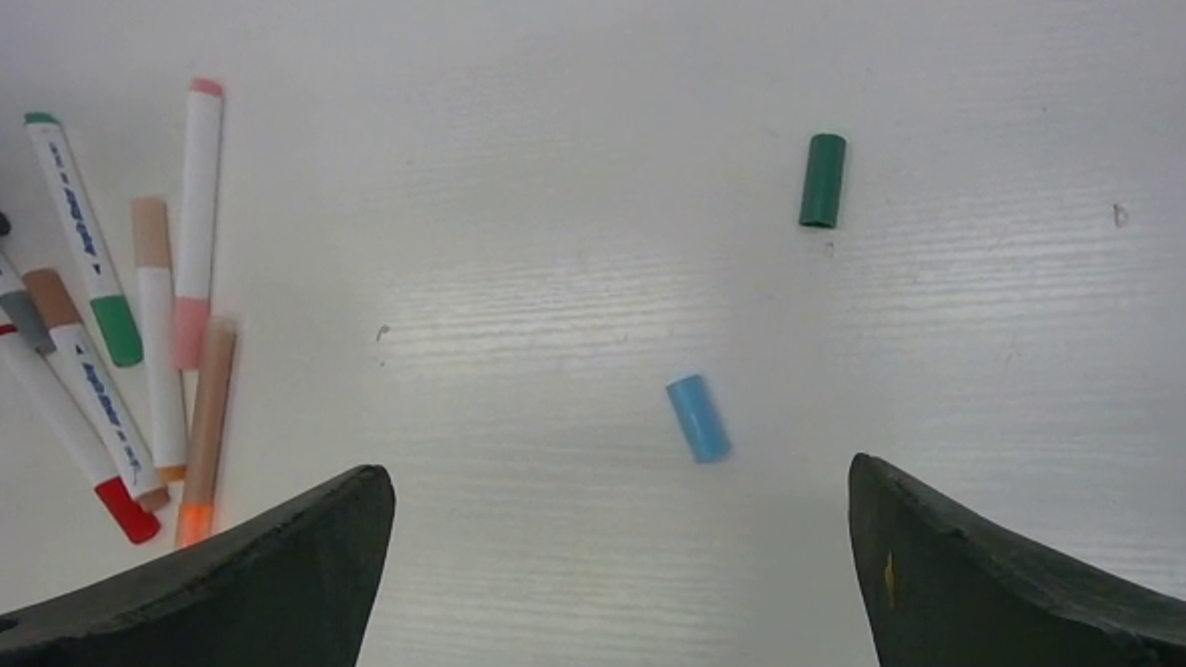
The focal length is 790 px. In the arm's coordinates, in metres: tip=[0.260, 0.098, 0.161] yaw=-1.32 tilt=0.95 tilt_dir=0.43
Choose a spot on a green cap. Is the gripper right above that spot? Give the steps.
Green cap: at (113, 313)
Where the gripper would land: (730, 451)
Error right in the image ≈ -0.267 m
Error up in the image ≈ 0.062 m
Image right, in the arm's axes = (cos(yaw), sin(yaw)) = (cos(-1.32), sin(-1.32)) = (0.248, -0.969)
Image up, in the arm's axes = (-sin(yaw), cos(yaw)) = (0.969, 0.248)
Move = error right × image right + error up × image up = -0.267 × (0.248, -0.969) + 0.062 × (0.969, 0.248) = (-0.006, 0.274) m
Target = tip + move = (0.260, 0.098) + (-0.006, 0.274) = (0.254, 0.372) m
Length of the move = √((-0.006)² + 0.274²) = 0.274 m
Lined up (within 0.02 m)? 0.274 ≥ 0.02, so no
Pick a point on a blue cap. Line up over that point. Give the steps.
Blue cap: at (692, 401)
Where the gripper would land: (730, 451)
Error right in the image ≈ -0.012 m
Error up in the image ≈ 0.018 m
Image right, in the arm's axes = (cos(yaw), sin(yaw)) = (cos(-1.32), sin(-1.32)) = (0.248, -0.969)
Image up, in the arm's axes = (-sin(yaw), cos(yaw)) = (0.969, 0.248)
Move = error right × image right + error up × image up = -0.012 × (0.248, -0.969) + 0.018 × (0.969, 0.248) = (0.014, 0.016) m
Target = tip + move = (0.260, 0.098) + (0.014, 0.016) = (0.274, 0.114) m
Length of the move = √(0.014² + 0.016²) = 0.021 m
Lined up before moving (within 0.02 m)? 0.021 ≥ 0.02, so no
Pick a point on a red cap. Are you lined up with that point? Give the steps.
Red cap: at (135, 521)
Where the gripper would land: (730, 451)
Error right in the image ≈ -0.259 m
Error up in the image ≈ -0.030 m
Image right, in the arm's axes = (cos(yaw), sin(yaw)) = (cos(-1.32), sin(-1.32)) = (0.248, -0.969)
Image up, in the arm's axes = (-sin(yaw), cos(yaw)) = (0.969, 0.248)
Move = error right × image right + error up × image up = -0.259 × (0.248, -0.969) + (-0.030) × (0.969, 0.248) = (-0.093, 0.244) m
Target = tip + move = (0.260, 0.098) + (-0.093, 0.244) = (0.167, 0.342) m
Length of the move = √((-0.093)² + 0.244²) = 0.261 m
Lined up (within 0.02 m)? 0.261 ≥ 0.02, so no
